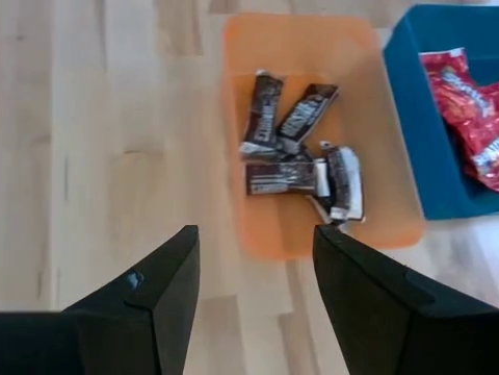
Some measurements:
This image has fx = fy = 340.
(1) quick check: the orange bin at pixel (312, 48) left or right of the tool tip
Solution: right
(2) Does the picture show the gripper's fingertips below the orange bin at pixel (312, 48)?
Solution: yes
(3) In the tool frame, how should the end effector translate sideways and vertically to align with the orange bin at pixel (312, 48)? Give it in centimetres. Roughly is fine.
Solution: right: 6 cm / up: 6 cm
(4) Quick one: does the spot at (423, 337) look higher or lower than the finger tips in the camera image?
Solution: lower
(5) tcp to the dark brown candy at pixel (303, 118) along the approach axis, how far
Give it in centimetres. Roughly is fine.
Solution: 20 cm
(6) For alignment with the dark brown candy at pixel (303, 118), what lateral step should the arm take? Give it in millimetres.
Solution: right: 49 mm
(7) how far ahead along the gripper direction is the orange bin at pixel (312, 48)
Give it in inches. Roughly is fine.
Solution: 9 in
